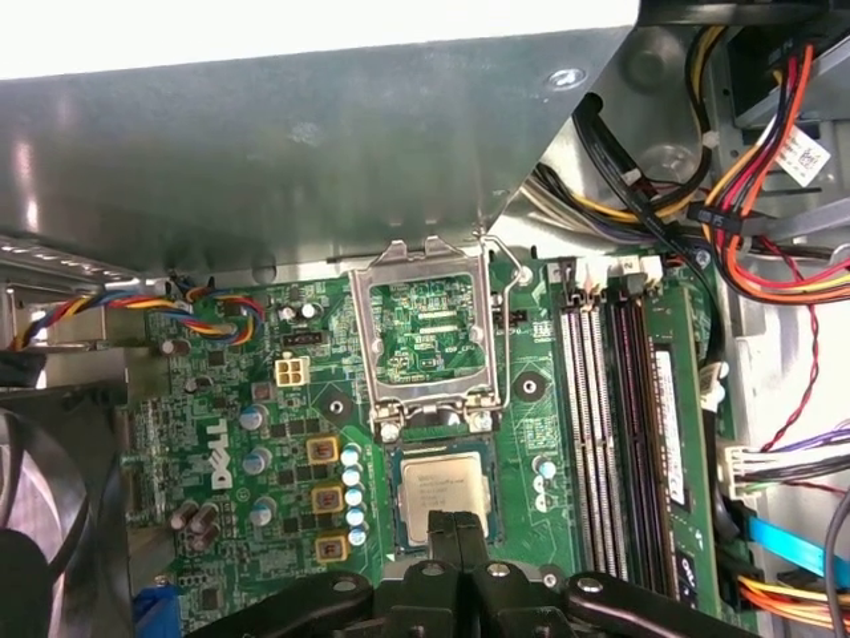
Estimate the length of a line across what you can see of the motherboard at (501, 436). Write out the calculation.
True size ≈ 20.6 cm
Edge pixels: (131, 439), (704, 435)
Apparent size = √((704 - 131)² + (439 - 435)²) = 573 px
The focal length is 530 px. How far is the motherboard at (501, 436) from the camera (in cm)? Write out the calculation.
Depth = focal length × true size / apparent size = 530 × 20.6 / 573 = 19.1 cm
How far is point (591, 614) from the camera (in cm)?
9.9
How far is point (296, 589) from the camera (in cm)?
10.1
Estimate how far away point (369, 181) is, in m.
0.12
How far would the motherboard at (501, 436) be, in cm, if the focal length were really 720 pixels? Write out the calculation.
Depth = focal length × true size / apparent size = 720 × 20.6 / 573 = 25.9 cm
